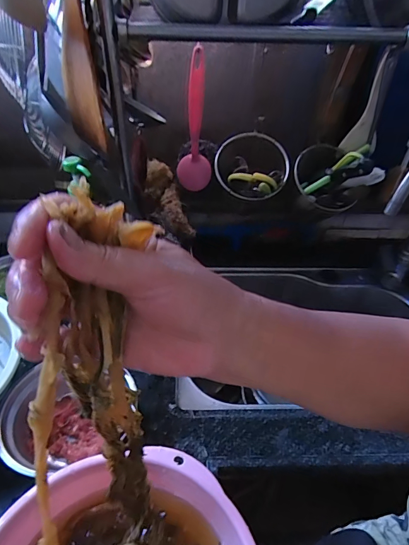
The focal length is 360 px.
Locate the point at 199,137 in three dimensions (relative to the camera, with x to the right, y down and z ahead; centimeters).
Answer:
(-0.9, -24.3, 70.2)

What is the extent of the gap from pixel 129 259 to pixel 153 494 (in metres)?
0.358

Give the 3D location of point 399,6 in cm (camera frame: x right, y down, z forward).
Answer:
(23.1, -31.1, 46.9)

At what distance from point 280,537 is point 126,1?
1250 millimetres

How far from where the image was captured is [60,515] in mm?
393

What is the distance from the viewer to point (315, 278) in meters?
0.832

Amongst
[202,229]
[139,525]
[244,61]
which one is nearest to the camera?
[139,525]

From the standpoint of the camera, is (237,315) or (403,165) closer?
(237,315)

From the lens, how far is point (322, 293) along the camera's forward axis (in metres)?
0.835

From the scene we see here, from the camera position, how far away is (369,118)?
683 mm

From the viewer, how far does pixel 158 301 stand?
0.190 meters

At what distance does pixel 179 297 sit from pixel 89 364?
8.0 cm

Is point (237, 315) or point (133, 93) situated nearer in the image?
point (237, 315)

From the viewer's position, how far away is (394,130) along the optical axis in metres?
0.726

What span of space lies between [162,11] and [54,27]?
13.0 centimetres

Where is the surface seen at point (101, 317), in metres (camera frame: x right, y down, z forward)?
(-0.058, 0.026, 0.203)

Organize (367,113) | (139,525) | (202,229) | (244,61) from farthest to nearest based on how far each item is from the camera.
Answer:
1. (202,229)
2. (367,113)
3. (244,61)
4. (139,525)

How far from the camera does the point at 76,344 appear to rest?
212mm

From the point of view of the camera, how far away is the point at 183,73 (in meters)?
0.675

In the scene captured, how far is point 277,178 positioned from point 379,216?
0.346 metres

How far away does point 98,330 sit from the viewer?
20.6cm

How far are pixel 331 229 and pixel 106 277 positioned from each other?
79.1 cm

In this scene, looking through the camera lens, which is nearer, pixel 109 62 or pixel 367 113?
pixel 109 62
